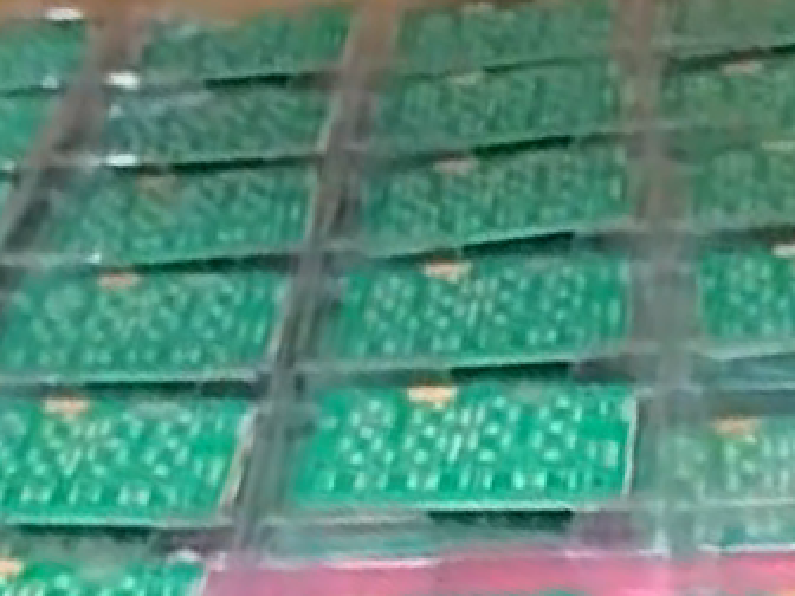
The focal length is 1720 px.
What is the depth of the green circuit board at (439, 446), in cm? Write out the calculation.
Opposite edges: (292, 449), (634, 449)
Actual size ≈ 10.0 cm
Size in the image = 634 − 292 = 342 px
Distance from the camera = focal length × actual size / size in the image = 1720 × 10.0 / 342 = 50.3 cm
